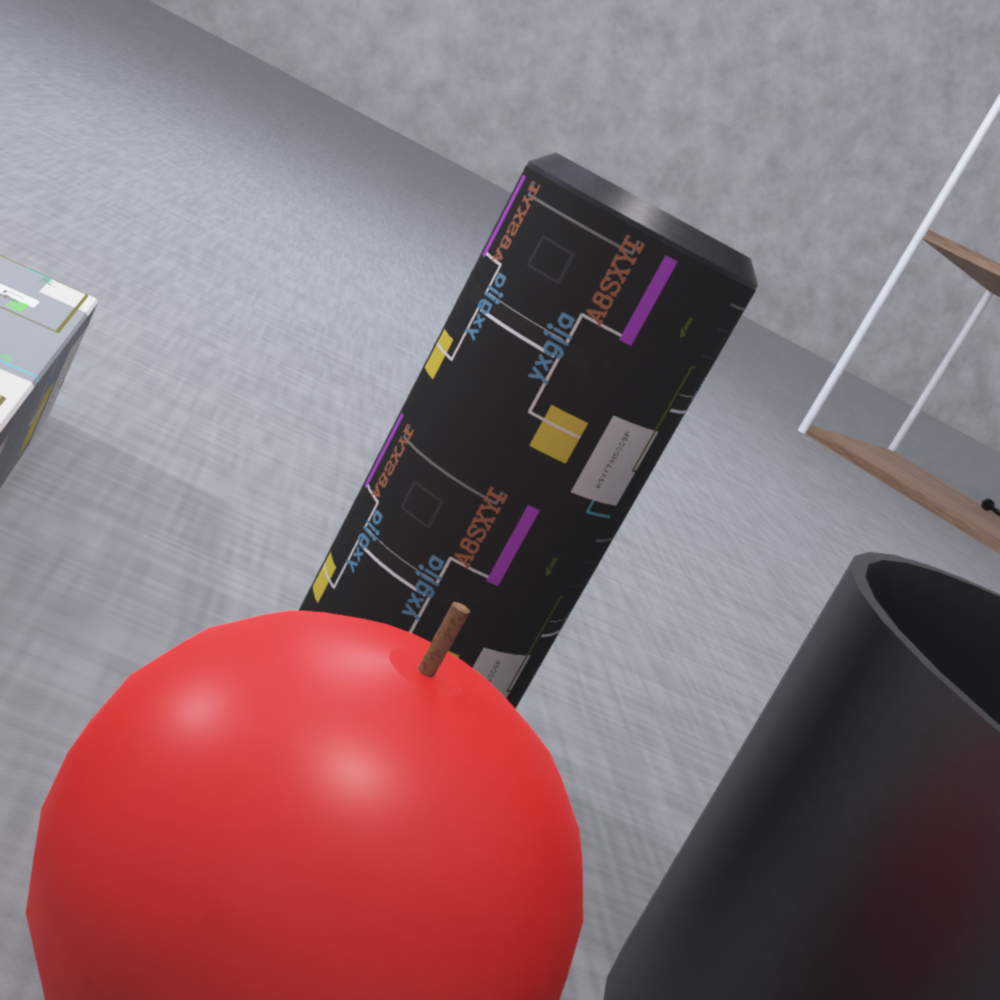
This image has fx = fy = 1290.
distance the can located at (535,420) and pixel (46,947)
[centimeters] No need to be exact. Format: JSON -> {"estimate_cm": 13}
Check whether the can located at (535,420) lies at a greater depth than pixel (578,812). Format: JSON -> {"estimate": false}
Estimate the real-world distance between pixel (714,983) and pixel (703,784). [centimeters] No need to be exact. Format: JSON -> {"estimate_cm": 16}
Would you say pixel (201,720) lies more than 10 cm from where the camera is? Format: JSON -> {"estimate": true}
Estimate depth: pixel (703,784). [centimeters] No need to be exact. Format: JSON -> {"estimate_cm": 37}
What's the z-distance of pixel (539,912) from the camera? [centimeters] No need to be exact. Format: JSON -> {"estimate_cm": 16}
